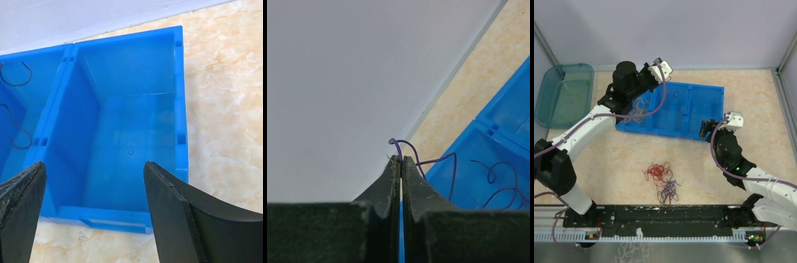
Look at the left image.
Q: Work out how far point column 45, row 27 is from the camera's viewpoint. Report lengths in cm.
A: 55.8cm
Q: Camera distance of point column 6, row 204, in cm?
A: 8.0cm
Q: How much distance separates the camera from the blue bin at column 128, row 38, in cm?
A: 32.2cm
